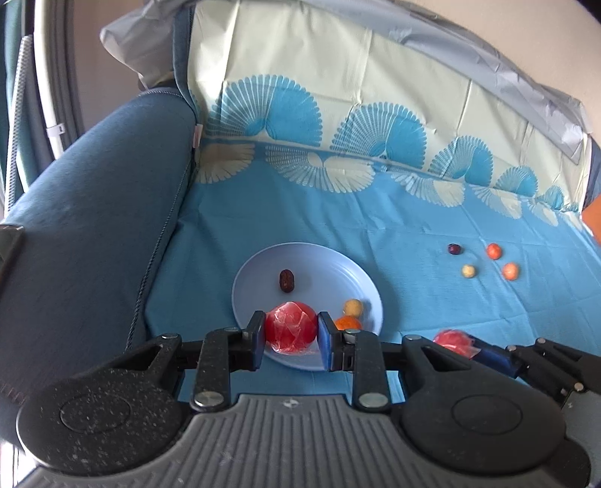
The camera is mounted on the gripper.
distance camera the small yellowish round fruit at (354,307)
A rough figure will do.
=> The depth is 36 cm.
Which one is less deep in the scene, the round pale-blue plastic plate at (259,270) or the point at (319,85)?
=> the round pale-blue plastic plate at (259,270)
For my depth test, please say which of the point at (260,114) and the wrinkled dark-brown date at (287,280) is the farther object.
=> It's the point at (260,114).
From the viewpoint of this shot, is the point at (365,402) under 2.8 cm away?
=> No
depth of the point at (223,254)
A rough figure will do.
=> About 42 cm from the camera.
